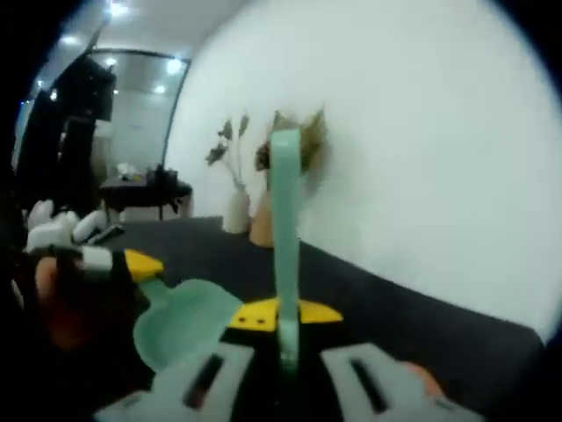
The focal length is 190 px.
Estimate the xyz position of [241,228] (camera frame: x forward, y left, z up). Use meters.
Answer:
(0.507, 0.134, -0.045)

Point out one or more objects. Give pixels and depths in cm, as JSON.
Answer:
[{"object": "dustpan", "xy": [183, 321], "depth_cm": 14.5}]

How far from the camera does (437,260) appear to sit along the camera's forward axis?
30.0 centimetres

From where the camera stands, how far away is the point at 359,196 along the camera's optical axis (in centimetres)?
42.8

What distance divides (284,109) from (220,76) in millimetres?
748

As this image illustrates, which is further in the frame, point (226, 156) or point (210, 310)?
point (226, 156)

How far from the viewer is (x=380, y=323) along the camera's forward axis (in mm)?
228

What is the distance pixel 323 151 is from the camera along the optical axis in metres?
0.488

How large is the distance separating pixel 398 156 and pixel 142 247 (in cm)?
59.8

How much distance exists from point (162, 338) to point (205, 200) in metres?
0.964

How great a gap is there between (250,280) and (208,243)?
166 millimetres

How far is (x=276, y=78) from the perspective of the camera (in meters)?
0.589

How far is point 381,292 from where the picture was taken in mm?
319

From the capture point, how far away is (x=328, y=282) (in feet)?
1.111

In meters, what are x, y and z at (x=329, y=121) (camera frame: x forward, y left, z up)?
(0.465, -0.115, 0.253)

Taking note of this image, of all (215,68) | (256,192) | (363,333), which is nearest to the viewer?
(363,333)

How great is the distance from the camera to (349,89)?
411mm
